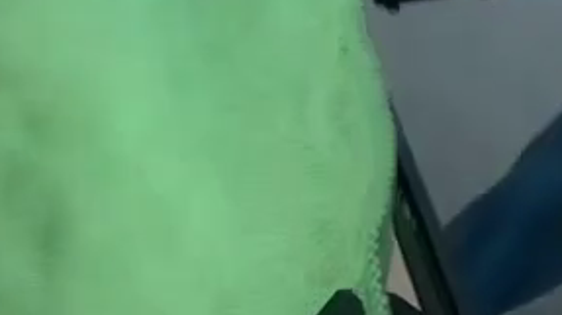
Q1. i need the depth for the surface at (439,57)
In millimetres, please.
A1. 1235

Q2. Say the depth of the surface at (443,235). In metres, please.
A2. 0.258

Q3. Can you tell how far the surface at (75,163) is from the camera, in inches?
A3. 10.8

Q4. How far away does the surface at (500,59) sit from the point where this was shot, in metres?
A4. 1.235

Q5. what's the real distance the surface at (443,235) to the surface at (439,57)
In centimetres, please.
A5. 103.1

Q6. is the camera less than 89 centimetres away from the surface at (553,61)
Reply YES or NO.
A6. NO

